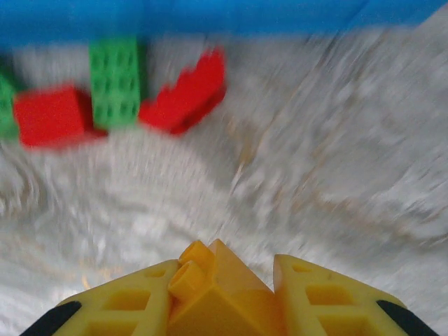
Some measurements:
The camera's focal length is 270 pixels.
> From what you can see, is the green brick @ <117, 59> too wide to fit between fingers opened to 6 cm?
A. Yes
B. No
B
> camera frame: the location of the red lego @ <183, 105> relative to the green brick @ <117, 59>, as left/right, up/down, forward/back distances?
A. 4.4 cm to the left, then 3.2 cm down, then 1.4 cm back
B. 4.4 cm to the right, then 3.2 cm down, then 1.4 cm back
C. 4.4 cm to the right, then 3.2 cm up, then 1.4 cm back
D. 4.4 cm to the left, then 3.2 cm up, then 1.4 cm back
B
